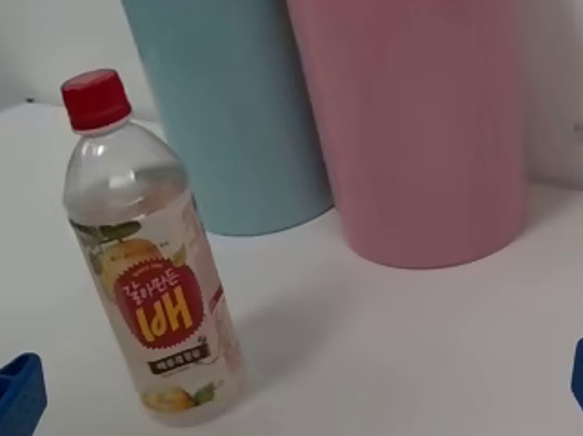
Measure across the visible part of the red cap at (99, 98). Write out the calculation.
Actual size ≈ 3.0 cm
Edges: (65, 110), (124, 91)
Apparent size = √((124 − 65)² + (110 − 91)²) = 62 px
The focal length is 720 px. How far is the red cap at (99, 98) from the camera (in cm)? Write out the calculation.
Distance from the camera = focal length × actual size / apparent size = 720 × 3.0 / 62 = 34.8 cm
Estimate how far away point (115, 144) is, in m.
0.364
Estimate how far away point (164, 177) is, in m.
0.373
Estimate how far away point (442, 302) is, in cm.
47.4
